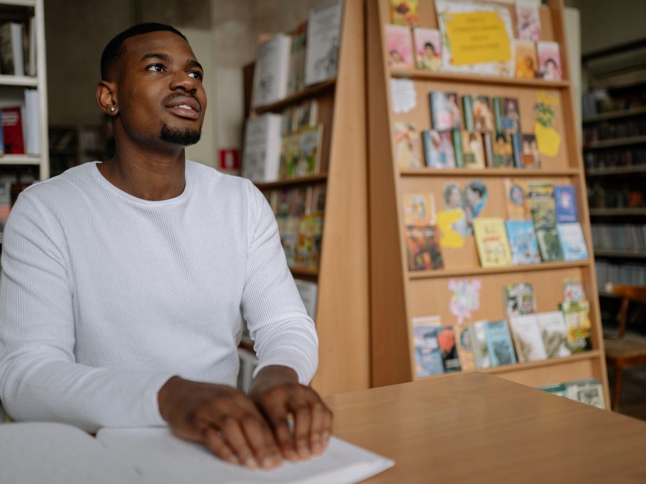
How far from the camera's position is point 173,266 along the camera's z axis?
1278 mm

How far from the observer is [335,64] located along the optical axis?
9.80ft

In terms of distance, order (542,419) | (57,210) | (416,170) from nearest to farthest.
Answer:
(542,419)
(57,210)
(416,170)

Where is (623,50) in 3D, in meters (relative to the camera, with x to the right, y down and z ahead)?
(2.95, -1.88, 6.33)

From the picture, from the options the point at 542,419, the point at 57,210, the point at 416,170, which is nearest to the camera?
the point at 542,419

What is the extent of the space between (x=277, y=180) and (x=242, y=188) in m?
2.01

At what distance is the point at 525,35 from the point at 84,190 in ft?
8.20

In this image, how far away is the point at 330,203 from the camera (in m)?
2.98

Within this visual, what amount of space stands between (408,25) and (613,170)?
12.3 feet

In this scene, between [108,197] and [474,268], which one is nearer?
[108,197]

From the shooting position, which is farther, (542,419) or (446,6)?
(446,6)

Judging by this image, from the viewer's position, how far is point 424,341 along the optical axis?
2.82 metres

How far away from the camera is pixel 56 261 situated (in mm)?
1186

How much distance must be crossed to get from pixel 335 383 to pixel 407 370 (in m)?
0.43

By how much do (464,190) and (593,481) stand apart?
233 centimetres

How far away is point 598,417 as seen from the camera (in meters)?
0.94

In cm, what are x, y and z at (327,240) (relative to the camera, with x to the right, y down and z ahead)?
(2, -1, 298)

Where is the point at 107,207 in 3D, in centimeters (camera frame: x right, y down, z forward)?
(-44, -7, 129)

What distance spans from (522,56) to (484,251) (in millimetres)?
970

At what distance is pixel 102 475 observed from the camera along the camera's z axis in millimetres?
663

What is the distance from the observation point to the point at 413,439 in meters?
0.85

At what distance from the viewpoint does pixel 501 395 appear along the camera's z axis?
105 centimetres
